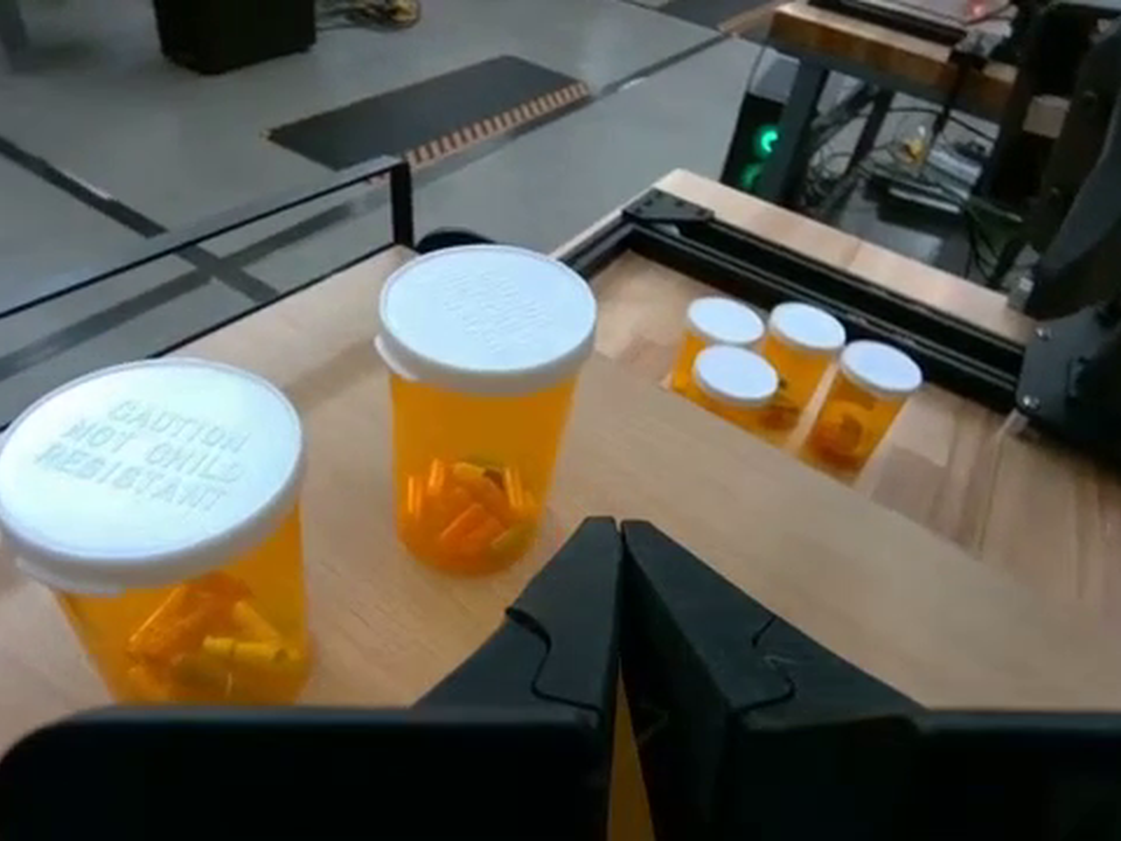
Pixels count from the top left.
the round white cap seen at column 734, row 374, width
Looks like 0.039 metres.

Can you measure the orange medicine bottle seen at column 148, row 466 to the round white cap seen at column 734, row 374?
I get 0.307 metres.

